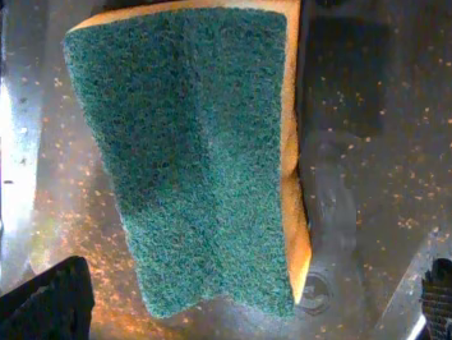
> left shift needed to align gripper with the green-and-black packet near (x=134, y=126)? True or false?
not in frame
> The green sponge near (x=190, y=146): left or right of the hand?
left
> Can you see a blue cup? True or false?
false
